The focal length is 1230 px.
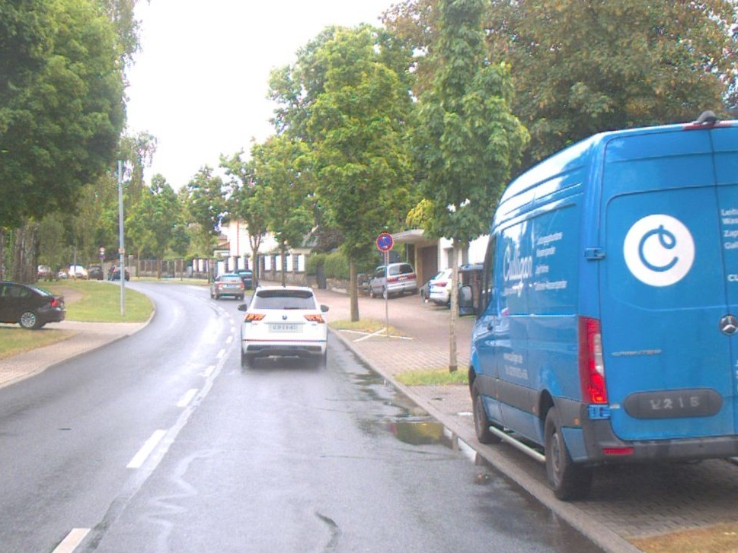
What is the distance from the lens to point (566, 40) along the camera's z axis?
31497 mm

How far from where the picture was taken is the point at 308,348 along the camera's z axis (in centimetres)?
2473

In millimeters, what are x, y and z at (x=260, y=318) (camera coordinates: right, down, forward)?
(-2187, 812, 24752)

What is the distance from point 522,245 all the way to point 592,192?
92.3 inches

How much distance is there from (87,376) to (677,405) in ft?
54.1

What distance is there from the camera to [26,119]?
1212 inches

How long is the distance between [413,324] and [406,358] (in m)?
15.6

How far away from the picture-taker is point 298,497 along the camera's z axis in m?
9.57

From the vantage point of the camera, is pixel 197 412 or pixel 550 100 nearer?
pixel 197 412

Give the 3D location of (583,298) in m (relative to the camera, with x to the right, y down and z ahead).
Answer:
(1.49, 0.15, 8.65)

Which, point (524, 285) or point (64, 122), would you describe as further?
point (64, 122)

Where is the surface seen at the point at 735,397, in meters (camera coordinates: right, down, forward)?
(2.45, 0.78, 8.39)

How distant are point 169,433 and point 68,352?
1586 cm

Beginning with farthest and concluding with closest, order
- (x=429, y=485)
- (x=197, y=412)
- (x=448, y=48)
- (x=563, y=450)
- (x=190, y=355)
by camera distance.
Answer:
(x=190, y=355), (x=448, y=48), (x=197, y=412), (x=429, y=485), (x=563, y=450)

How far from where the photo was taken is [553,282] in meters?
9.58

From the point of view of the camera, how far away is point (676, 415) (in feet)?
27.5

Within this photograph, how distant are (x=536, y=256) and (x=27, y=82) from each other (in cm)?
1810

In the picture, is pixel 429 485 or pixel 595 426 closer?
pixel 595 426

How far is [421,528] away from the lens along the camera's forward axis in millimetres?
8456

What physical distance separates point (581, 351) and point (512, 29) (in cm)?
2866

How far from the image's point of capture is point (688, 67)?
107 feet

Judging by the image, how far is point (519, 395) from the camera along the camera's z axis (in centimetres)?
1085

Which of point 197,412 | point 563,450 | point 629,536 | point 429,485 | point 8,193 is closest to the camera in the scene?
point 629,536
